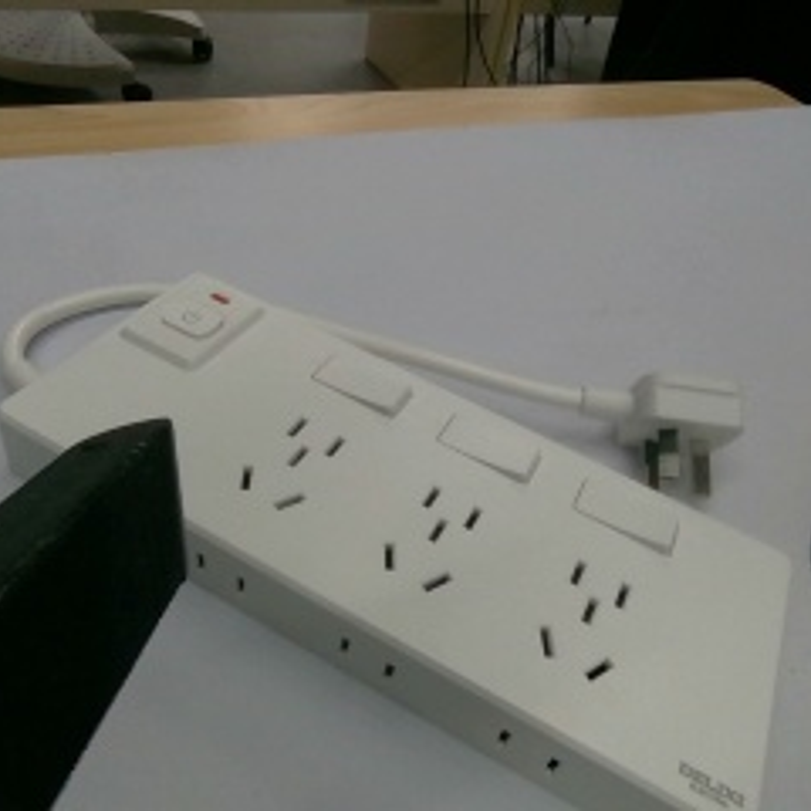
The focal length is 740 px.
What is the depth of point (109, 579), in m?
0.08
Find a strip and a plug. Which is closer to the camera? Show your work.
Strip: pixel (434, 542), depth ≈ 19.4 cm
Plug: pixel (684, 434), depth ≈ 24.6 cm
Comparison: 19.4 < 24.6
Answer: strip
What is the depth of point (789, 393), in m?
0.31
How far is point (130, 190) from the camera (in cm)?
32.7
